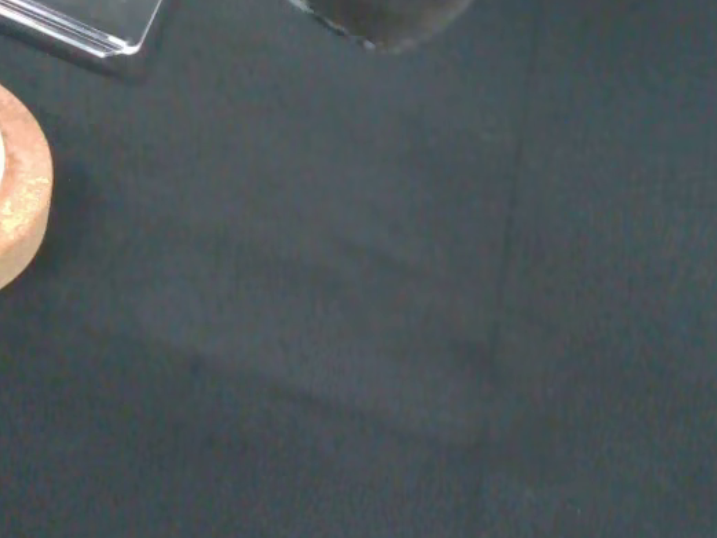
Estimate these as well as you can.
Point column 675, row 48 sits 20 in from the camera.
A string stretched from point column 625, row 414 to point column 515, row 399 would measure 2 in.
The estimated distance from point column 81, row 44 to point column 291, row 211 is 4 in.
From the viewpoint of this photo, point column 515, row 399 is 14 in away.
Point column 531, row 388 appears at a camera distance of 14 in.
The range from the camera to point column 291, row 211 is 14 in.
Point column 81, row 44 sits 13 in from the camera.
